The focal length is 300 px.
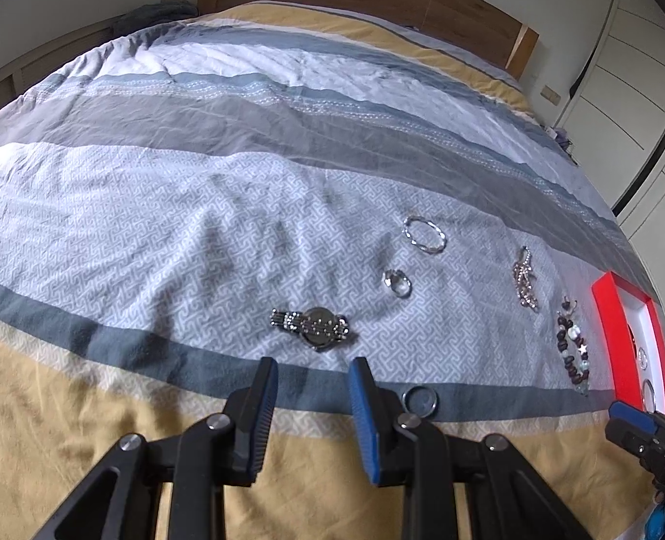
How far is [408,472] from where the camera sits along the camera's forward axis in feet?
0.205

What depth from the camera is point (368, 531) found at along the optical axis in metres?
0.103

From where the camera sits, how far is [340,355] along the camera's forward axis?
16.0 centimetres

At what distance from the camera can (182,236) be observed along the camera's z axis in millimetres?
176

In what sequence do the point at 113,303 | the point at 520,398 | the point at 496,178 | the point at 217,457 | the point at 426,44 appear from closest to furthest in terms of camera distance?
the point at 217,457, the point at 113,303, the point at 520,398, the point at 496,178, the point at 426,44

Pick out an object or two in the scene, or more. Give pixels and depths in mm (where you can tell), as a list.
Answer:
- small silver ring [397, 283]
- dark ring [420, 401]
- striped duvet [134, 214]: 179 mm
- twisted silver bangle [423, 235]
- silver wristwatch [312, 327]: 164 mm

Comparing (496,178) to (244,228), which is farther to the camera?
(496,178)

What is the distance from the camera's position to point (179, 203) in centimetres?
19.3

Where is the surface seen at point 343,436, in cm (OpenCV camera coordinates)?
(0.6, 8.4, 13.3)

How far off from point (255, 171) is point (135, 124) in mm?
186

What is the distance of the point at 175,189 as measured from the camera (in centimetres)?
19.9

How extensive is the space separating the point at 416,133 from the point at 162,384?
0.418 meters

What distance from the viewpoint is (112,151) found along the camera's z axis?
0.219 meters

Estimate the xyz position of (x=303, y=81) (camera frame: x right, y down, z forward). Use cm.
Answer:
(-4.3, -31.9, 42.8)

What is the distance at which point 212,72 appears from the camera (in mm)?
395

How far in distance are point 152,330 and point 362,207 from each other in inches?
6.97

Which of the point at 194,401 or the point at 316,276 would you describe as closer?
the point at 194,401

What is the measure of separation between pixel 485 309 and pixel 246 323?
17.0 centimetres
